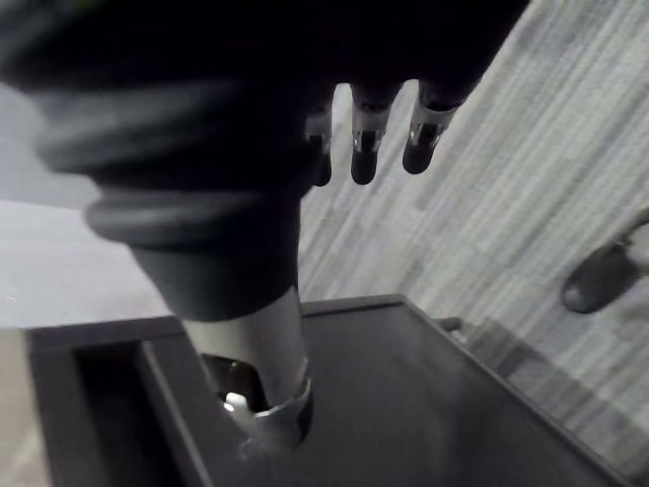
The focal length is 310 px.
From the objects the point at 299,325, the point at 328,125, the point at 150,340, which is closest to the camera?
the point at 299,325

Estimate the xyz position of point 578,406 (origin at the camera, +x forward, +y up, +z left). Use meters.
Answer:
(0.504, -0.256, -0.439)

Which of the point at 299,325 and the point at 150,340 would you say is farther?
the point at 150,340

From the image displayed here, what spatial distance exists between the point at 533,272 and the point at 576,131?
264mm

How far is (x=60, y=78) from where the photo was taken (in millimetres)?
39

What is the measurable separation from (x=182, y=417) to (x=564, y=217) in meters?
0.664

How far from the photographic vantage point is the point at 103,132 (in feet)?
0.141

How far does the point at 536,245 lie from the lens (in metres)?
0.572

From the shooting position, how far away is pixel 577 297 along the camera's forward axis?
1.680 ft

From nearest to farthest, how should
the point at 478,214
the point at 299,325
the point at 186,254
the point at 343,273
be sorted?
the point at 186,254, the point at 299,325, the point at 478,214, the point at 343,273

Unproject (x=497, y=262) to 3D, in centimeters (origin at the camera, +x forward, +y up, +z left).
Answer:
(61.4, -1.7, -36.4)

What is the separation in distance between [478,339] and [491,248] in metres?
0.188

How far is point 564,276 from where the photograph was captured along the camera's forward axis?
0.540 meters

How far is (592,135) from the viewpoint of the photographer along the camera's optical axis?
0.530 meters

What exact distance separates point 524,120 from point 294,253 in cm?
73.3

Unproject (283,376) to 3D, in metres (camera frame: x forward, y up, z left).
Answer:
(0.067, -0.027, 0.007)

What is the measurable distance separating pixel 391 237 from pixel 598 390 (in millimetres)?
475

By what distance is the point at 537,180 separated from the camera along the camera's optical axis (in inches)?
22.83

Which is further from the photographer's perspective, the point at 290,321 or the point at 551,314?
the point at 551,314

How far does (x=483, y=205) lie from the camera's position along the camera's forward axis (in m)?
0.641

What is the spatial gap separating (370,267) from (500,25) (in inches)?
29.96

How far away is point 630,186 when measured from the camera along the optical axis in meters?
0.491

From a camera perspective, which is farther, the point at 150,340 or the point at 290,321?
the point at 150,340
